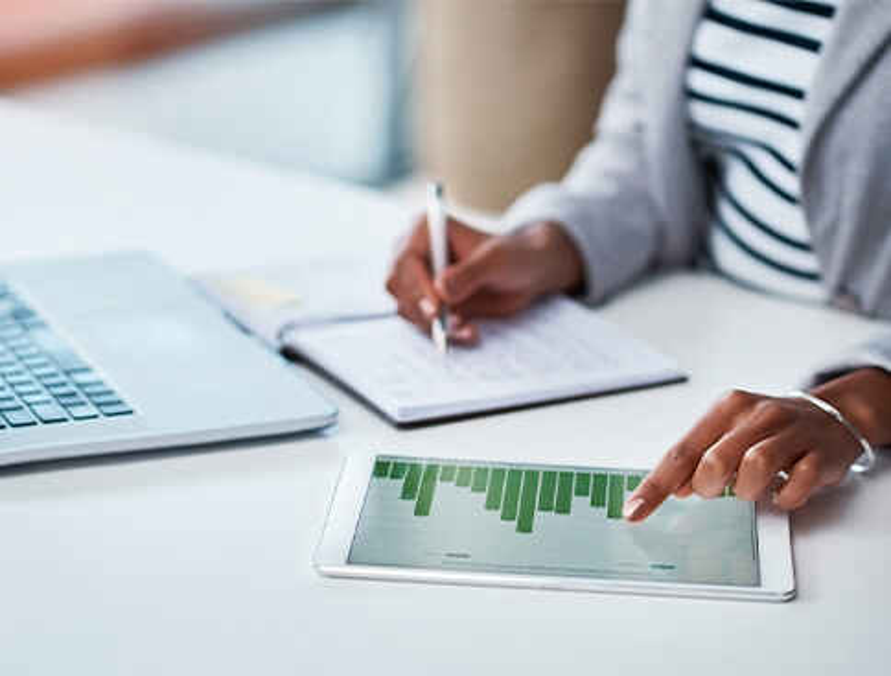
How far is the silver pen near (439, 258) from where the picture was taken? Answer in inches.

49.1 in.

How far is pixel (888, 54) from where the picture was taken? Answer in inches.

47.3 in.

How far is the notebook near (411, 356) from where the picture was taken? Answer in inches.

46.3 in.

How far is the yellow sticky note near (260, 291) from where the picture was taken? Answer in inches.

49.6 in.

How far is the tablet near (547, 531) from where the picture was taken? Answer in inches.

39.3 in.

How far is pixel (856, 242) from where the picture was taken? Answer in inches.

49.5 in.

